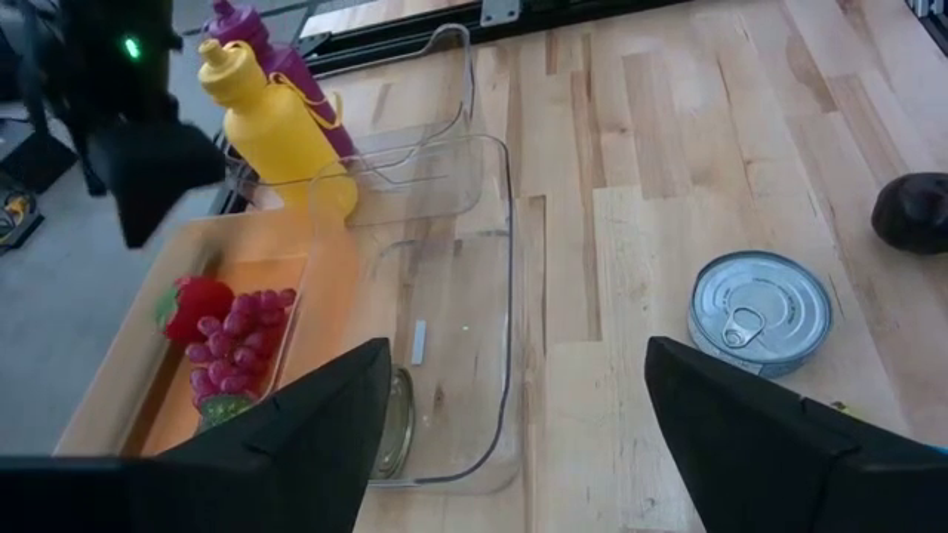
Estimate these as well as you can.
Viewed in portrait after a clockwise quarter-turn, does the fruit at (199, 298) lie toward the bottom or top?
top
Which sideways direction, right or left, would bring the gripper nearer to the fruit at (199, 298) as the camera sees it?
left
